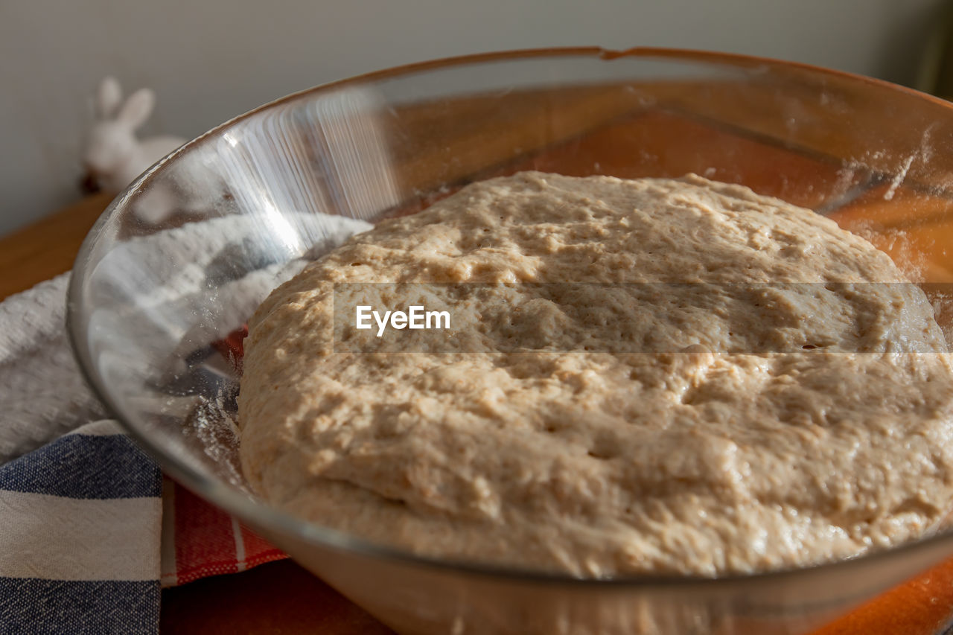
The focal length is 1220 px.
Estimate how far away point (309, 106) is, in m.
0.548
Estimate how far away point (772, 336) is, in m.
0.442
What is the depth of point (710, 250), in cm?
48.4
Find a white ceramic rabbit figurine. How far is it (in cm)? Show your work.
Location: (121, 138)
Opposite edges: (118, 82), (118, 193)
Size in pixels = 193 - 82 = 111 px
Physical size ≈ 7.0 cm
Distance = focal length × physical size / size in pixels = 1220 × 7.0 / 111 = 76.9 cm
